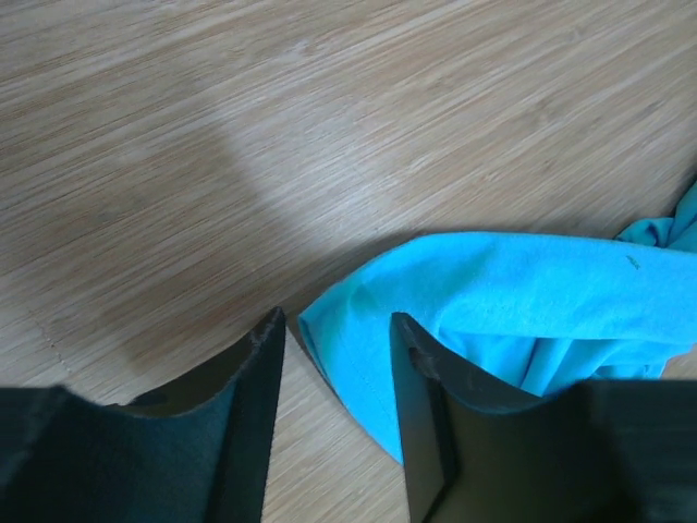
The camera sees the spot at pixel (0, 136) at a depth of 3.9 in.
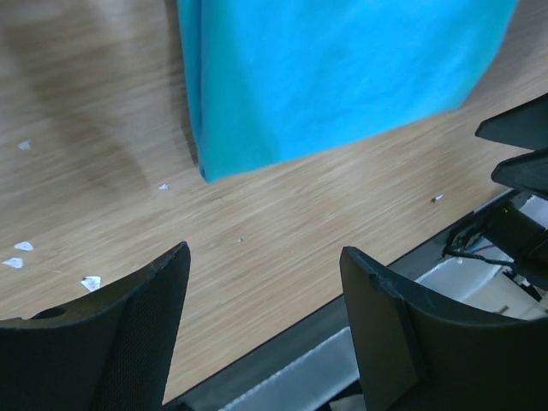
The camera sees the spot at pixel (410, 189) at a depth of 12.8 in.
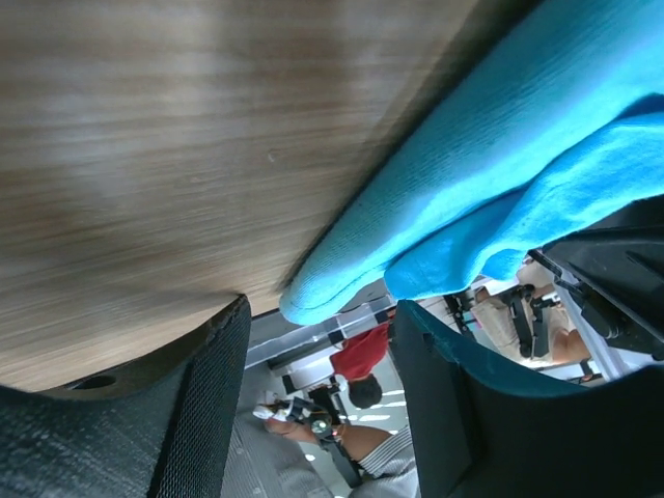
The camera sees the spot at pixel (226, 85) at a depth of 1.5 in.
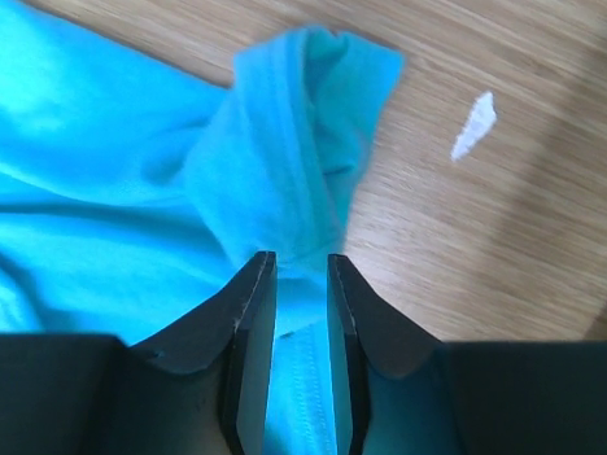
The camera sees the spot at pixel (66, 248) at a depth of 7.6 in.
